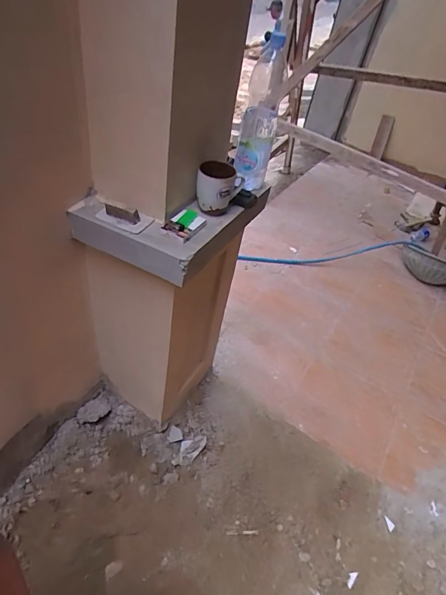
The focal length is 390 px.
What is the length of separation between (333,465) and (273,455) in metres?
0.204

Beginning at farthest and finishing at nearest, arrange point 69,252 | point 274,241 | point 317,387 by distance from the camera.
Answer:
point 274,241 > point 317,387 > point 69,252

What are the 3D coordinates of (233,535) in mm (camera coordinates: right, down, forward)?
(31, 702, 1155)

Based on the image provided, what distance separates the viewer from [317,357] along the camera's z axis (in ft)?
5.388

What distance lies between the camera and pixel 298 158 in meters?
2.657

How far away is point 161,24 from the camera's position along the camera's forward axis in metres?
0.577

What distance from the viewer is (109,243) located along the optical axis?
82.5cm

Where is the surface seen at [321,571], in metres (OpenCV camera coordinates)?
(0.285, 0.790, 1.130)

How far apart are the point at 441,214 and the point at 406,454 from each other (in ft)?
4.786

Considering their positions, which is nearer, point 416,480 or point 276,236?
point 416,480

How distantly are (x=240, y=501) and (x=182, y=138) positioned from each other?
105.7cm

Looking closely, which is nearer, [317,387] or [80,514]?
[80,514]

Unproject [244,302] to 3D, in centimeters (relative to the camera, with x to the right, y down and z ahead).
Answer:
(9.9, 2.4, 179.1)

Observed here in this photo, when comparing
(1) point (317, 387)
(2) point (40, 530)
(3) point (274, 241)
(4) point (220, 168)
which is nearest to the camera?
(4) point (220, 168)

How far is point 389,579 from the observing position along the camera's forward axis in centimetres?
109.6

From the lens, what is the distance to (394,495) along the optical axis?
4.136 feet

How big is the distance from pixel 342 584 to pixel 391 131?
2459mm

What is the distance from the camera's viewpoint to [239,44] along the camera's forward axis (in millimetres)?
764

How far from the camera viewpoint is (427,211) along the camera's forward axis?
2.491 meters

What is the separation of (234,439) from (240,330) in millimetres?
482

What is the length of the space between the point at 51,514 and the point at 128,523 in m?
0.208

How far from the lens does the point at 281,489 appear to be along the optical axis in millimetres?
1260
